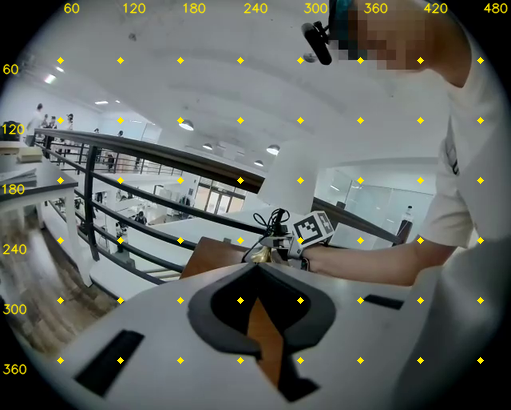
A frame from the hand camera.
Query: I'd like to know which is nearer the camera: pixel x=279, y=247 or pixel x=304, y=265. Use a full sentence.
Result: Pixel x=279, y=247 and pixel x=304, y=265 differ in depth, and the closer of them is pixel x=304, y=265.
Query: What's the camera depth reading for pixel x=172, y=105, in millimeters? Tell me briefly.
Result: The depth at pixel x=172, y=105 is 3227 mm.
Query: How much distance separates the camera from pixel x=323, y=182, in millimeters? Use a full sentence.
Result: Relative to the camera, pixel x=323, y=182 sits at a depth of 3214 mm.
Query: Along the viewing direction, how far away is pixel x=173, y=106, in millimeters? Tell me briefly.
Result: The range from the camera to pixel x=173, y=106 is 3291 mm.
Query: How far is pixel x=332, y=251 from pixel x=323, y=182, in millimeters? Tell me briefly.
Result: The Euclidean distance from pixel x=332, y=251 to pixel x=323, y=182 measures 3557 mm.
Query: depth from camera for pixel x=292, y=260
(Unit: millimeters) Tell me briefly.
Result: Pixel x=292, y=260 lies at roughly 274 mm from the camera.
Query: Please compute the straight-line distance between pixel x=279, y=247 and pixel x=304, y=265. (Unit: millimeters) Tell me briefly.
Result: The distance from pixel x=279, y=247 to pixel x=304, y=265 is 77 mm.
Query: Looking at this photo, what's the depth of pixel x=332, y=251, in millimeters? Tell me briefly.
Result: The camera sees pixel x=332, y=251 at a depth of 246 mm.
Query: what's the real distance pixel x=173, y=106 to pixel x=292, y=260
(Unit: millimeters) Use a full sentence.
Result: A straight line from pixel x=173, y=106 to pixel x=292, y=260 would be 5865 mm long.
